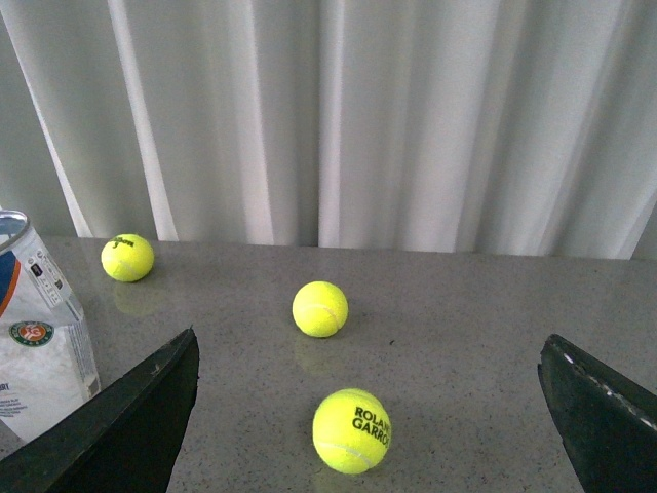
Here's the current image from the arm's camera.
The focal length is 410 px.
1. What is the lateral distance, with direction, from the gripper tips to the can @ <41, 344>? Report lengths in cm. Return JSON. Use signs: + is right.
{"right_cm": -22.7}
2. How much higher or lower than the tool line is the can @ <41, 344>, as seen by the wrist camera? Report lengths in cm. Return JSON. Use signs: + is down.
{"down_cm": 14.5}
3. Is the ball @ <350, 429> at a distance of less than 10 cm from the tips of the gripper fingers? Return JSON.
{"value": false}
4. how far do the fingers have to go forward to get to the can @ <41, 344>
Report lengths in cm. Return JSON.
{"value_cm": 15.4}
